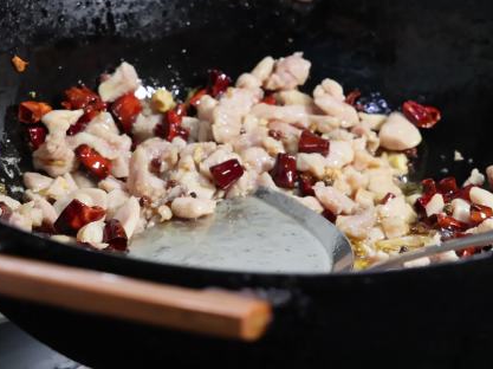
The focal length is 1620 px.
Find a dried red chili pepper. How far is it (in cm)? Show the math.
Position in the image: (77, 217)
Opposite edges: (54, 226), (101, 207)
Size in the image = √((101 − 54)² + (226 − 207)²) = 51 px
True size ≈ 2.0 cm
Distance from the camera = focal length × true size ÷ size in the image = 1620 × 2.0 ÷ 51 = 63.5 cm
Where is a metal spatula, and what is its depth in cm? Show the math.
Position in the image: (250, 238)
Opposite edges: (131, 243), (344, 238)
Size in the image = √((344 − 131)² + (243 − 238)²) = 213 px
True size ≈ 8.5 cm
Distance from the camera = focal length × true size ÷ size in the image = 1620 × 8.5 ÷ 213 = 64.6 cm
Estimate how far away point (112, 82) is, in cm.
72.3
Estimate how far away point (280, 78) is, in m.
0.741
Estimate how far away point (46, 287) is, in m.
0.479
